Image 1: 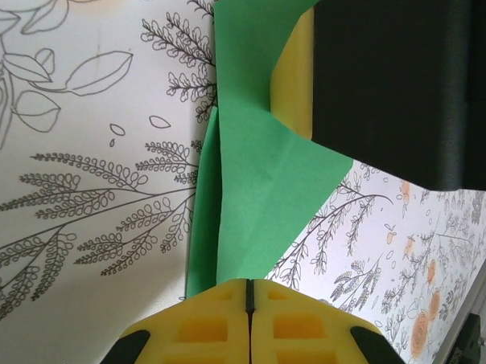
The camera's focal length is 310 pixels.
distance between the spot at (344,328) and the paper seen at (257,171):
6.8 cm.
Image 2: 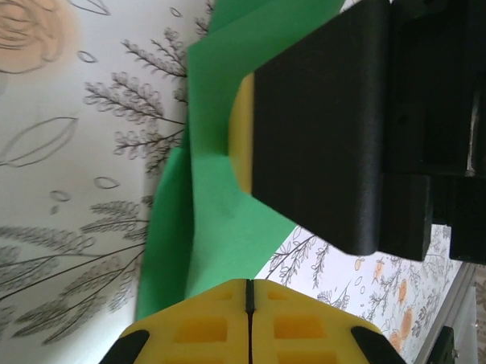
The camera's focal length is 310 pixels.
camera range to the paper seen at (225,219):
12.9 cm.
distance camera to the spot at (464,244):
8.2 cm.
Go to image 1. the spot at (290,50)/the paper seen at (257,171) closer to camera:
The spot at (290,50).
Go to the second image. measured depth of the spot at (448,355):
39.5 cm.
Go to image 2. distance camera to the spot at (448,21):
6.4 cm.
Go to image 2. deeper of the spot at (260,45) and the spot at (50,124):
The spot at (260,45).
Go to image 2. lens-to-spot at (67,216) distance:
8.8 cm.
